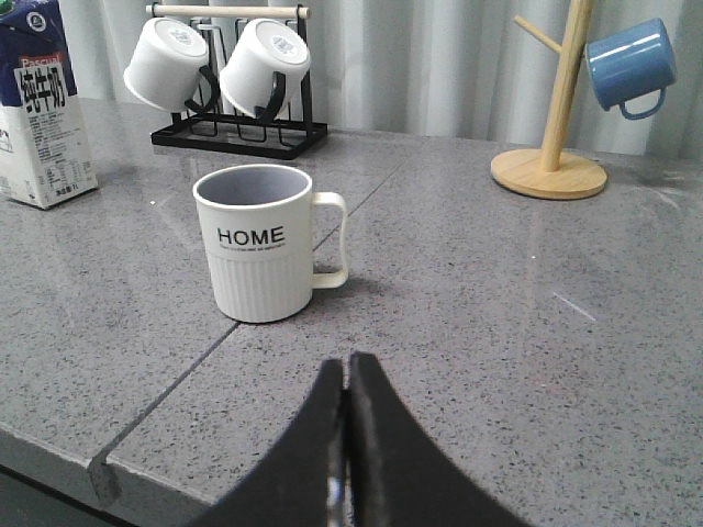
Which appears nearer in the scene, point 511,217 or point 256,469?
point 256,469

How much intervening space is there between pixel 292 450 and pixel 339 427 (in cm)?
1.2

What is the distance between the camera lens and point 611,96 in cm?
53.7

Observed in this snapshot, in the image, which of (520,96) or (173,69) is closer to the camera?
(173,69)

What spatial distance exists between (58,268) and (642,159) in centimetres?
66.8

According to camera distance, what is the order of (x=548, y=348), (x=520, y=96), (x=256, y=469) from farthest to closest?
1. (x=520, y=96)
2. (x=548, y=348)
3. (x=256, y=469)

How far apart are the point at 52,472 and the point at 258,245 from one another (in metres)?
0.17

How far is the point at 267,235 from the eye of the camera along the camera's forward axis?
35.7 centimetres

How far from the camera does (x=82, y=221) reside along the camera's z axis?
559mm

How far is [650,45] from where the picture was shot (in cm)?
50.7

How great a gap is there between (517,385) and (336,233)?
0.797 feet

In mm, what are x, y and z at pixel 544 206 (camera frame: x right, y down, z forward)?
(204, -46, 565)

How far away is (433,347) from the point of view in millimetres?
370

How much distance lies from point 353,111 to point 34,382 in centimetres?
60.5

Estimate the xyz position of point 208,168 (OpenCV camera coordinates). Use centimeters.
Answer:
(-17.8, -10.5, 68.8)

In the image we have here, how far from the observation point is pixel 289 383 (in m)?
0.34

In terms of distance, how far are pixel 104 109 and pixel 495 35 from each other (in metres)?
0.67

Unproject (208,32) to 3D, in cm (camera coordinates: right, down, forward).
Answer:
(-19.5, -30.5, 76.0)

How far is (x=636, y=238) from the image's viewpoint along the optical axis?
1.642ft

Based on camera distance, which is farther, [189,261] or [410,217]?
[410,217]

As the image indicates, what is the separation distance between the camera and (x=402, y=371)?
34.9cm

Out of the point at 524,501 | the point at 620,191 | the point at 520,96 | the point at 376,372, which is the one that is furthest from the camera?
the point at 520,96

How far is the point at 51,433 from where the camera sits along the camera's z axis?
0.31 metres
